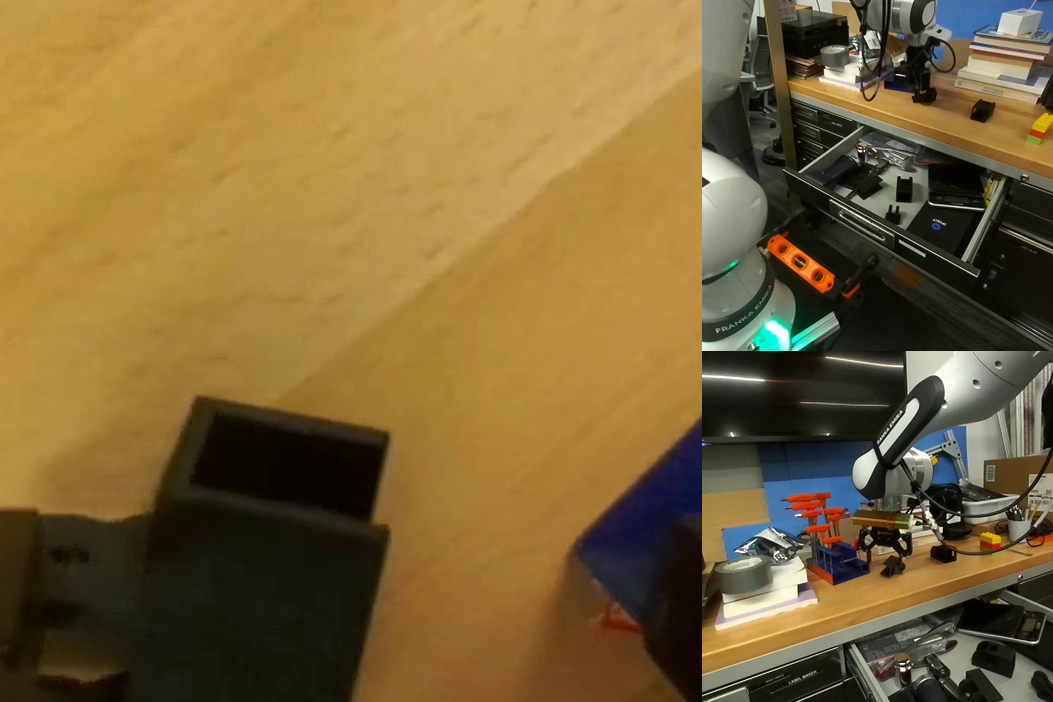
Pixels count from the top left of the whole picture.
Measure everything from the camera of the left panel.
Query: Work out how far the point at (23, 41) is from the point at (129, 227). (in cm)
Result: Roughly 3 centimetres
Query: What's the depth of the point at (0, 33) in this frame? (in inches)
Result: Roughly 6 inches
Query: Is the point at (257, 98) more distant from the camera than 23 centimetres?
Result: Nope
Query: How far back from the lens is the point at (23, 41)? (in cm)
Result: Roughly 15 centimetres
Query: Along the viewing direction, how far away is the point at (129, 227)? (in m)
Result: Roughly 0.17 metres
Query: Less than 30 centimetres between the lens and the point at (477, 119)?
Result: Yep
